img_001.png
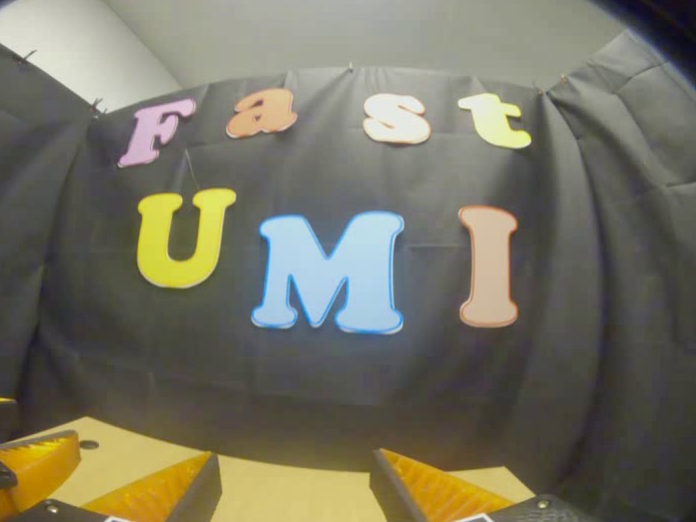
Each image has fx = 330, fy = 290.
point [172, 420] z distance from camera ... 61.9 centimetres.
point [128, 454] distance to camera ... 42.3 centimetres.
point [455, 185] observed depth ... 78.4 centimetres.
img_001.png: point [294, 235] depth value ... 76.6 centimetres.
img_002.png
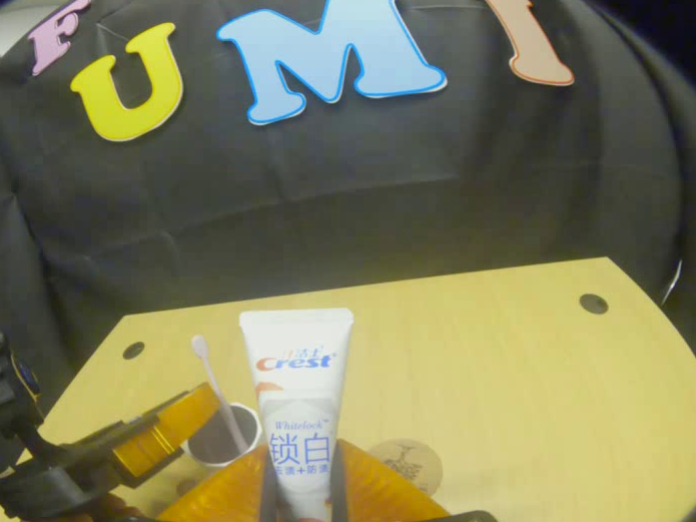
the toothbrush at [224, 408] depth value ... 23.9 centimetres.
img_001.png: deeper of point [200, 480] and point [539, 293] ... Point [539, 293].
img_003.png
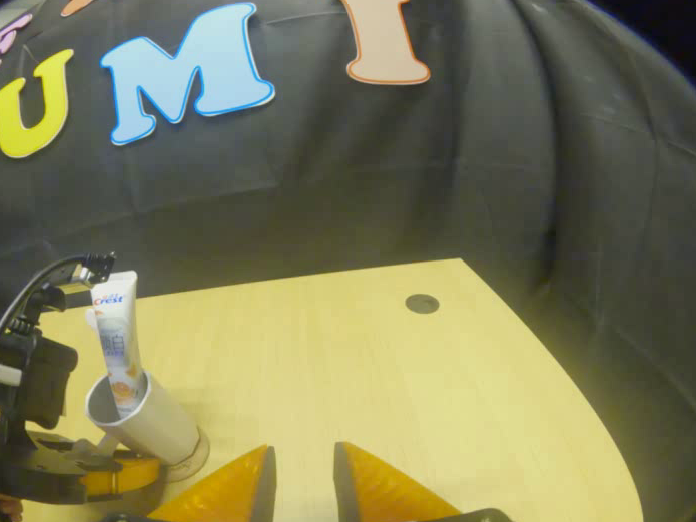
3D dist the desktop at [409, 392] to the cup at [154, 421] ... 26.5 centimetres.
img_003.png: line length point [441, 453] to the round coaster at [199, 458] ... 23.7 centimetres.
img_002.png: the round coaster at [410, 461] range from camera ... 25.4 centimetres.
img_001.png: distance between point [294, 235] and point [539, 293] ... 61.5 centimetres.
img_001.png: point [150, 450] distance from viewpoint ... 47.0 centimetres.
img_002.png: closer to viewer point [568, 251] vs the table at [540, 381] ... The table at [540, 381].
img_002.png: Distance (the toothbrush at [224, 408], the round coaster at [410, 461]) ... 19.0 centimetres.
